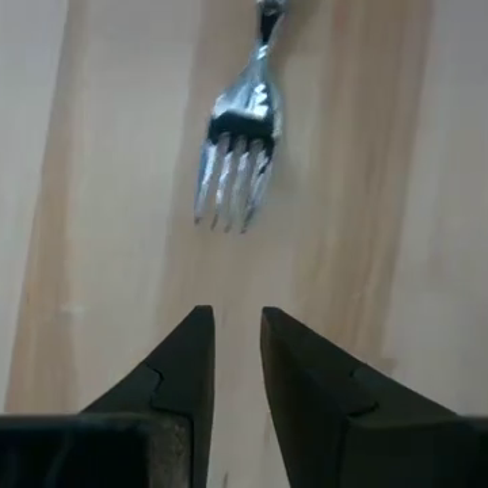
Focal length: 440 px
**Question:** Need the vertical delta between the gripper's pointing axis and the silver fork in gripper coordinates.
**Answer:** In the gripper's frame, the silver fork sits relative to its pointing line, up or down, at 0.041 metres up.

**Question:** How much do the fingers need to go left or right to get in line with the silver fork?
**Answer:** The horizontal offset in the image from the tool tip to the silver fork is 0.005 metres to the right.

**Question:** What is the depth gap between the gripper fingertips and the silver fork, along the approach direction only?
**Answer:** In the gripper's forward direction, the gap from the tips to the silver fork measures 0.057 metres.

